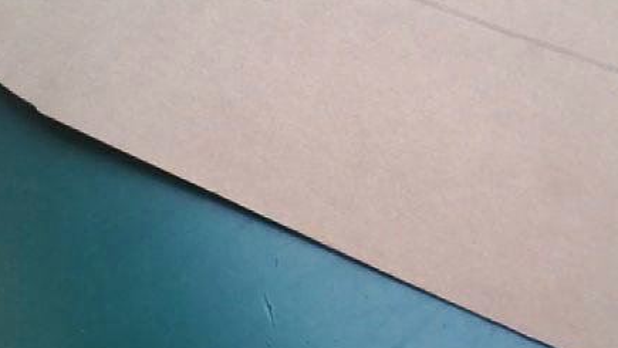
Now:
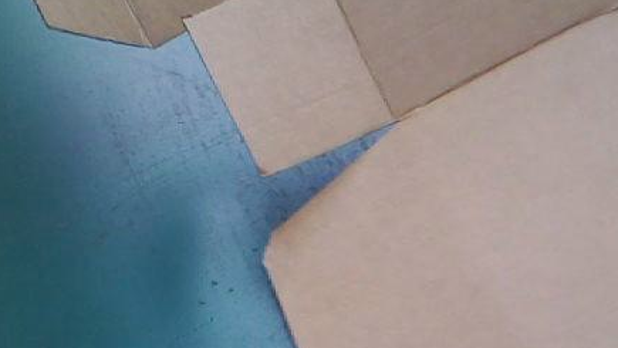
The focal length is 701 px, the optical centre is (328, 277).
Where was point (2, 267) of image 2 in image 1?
out of view
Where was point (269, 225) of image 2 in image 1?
out of view
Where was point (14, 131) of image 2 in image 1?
out of view
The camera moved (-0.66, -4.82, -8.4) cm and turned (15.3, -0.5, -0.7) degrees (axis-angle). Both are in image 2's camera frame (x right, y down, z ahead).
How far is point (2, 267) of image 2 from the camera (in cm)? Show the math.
Same point in image 1: out of view, so can't triangulate
Depth by eye: about 41.0 cm
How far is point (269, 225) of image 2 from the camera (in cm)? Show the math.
Same point in image 1: out of view, so can't triangulate
Depth by eye: about 41.1 cm
